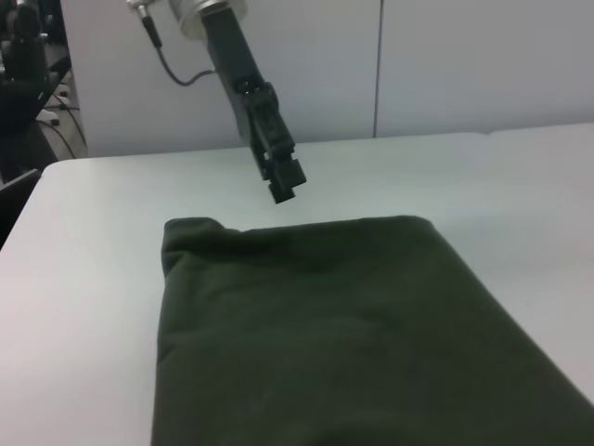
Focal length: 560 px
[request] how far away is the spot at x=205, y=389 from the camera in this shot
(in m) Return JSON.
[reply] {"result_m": 0.322}
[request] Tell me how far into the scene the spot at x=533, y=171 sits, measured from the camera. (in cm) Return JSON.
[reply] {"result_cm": 68.9}
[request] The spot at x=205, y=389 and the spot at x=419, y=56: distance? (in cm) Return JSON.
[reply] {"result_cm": 64.3}
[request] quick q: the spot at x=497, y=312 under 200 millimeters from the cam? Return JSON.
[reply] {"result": false}
